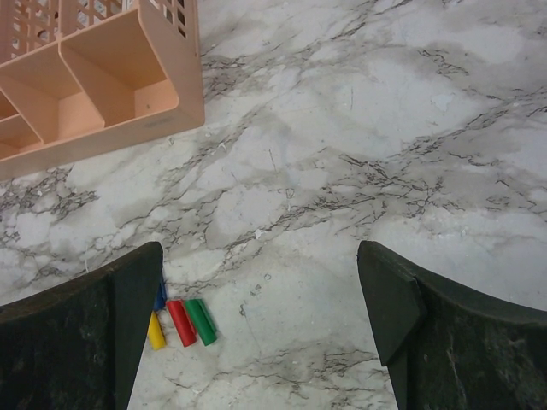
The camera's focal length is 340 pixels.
With 12 o'clock as straight ahead, which is closer to the direction of the red cap located at (183, 324) for a viewer in front of the camera looking back at it: 3 o'clock or 9 o'clock? -> 3 o'clock
Which gripper side, right or left, should face the red cap located at (183, 324) for a sideways push, as the camera sees it? -> left
